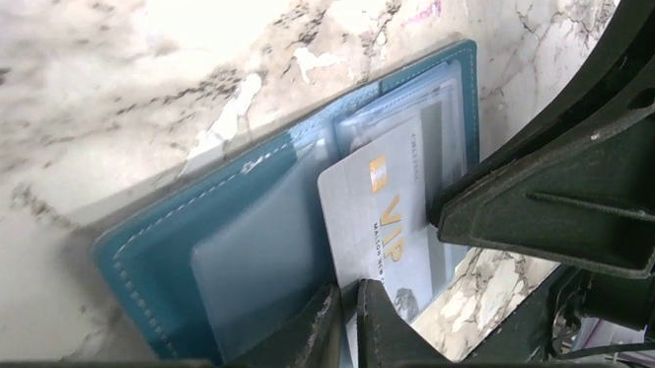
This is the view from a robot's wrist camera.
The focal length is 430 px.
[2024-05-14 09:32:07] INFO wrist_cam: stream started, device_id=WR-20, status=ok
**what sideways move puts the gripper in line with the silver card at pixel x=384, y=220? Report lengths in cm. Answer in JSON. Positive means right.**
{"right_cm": 1.1}

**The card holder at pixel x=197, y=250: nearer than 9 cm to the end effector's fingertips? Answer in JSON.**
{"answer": true}

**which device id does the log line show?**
The device id in the log is WR-20.

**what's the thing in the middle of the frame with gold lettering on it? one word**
Card

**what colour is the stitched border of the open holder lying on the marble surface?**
The border is teal blue.

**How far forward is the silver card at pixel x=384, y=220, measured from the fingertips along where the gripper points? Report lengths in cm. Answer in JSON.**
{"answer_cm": 2.4}

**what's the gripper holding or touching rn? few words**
a silver VIP card

